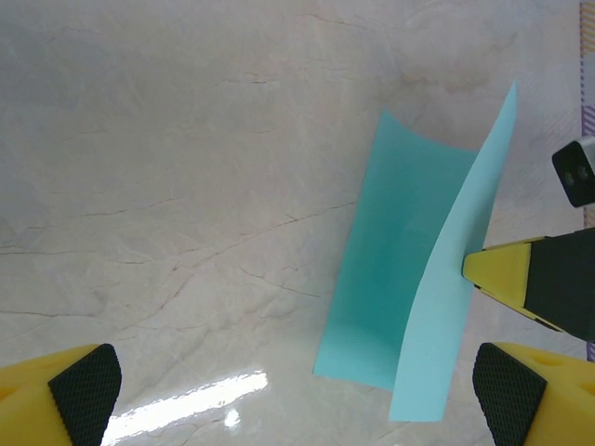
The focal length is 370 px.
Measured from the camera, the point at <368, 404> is 10.1 in away.
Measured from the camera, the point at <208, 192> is 7.2 in away.
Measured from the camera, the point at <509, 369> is 3.1 in away.
